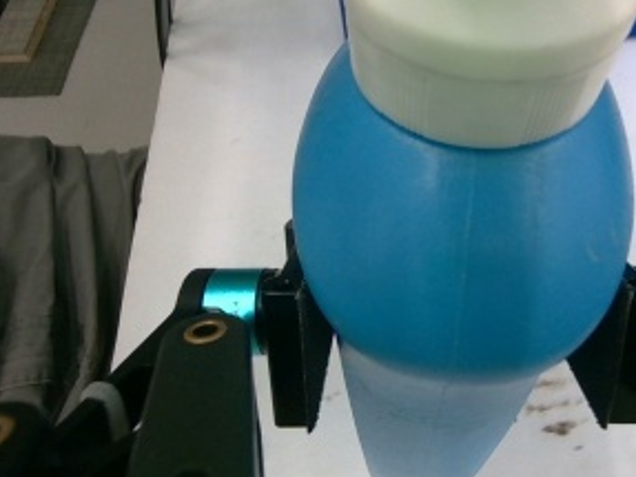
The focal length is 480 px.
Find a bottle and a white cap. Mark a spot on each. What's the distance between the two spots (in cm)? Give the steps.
Bottle: at (464, 171), depth ≈ 5.4 cm
White cap: at (488, 29), depth ≈ 4.3 cm
Offset in the image plane ≈ 1.2 cm
Depth offset = 5.4 - 4.3 = 1.1 cm
Total distance = √(offset in the image plane² + depth offset²) = √(1.2² + 1.1²) = 1.6 cm
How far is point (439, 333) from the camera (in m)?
0.06
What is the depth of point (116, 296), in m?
0.34
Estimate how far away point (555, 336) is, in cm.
6.2
